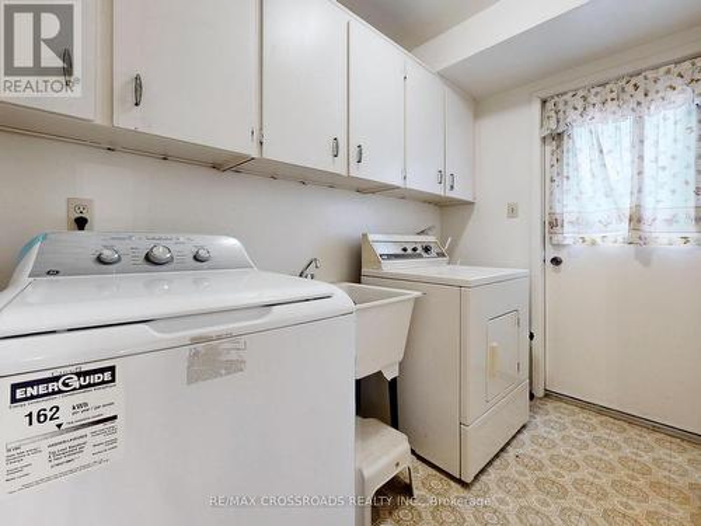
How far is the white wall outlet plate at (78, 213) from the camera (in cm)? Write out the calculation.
Edge pixels: (80, 197), (80, 230)
Real span ≈ 11.5 cm
Span in pixels = 230 - 197 = 33 px
Focal length ≈ 320 px
Depth = focal length · real span / span in pixels = 320 · 11.5 / 33 = 111.5 cm
